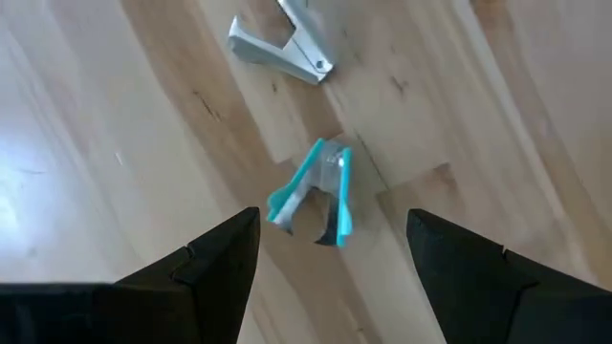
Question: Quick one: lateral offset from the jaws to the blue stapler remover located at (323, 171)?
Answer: 0.2 cm to the left

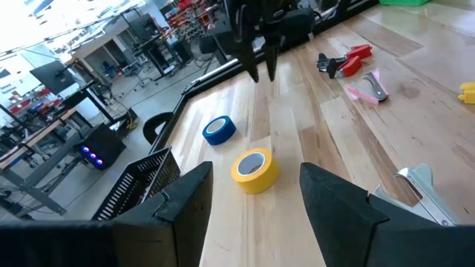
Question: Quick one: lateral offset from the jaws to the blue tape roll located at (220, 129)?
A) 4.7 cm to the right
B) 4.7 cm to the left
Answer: B)

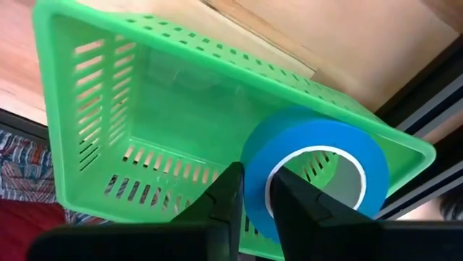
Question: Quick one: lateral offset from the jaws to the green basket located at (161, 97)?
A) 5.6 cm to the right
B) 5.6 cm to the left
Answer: B)

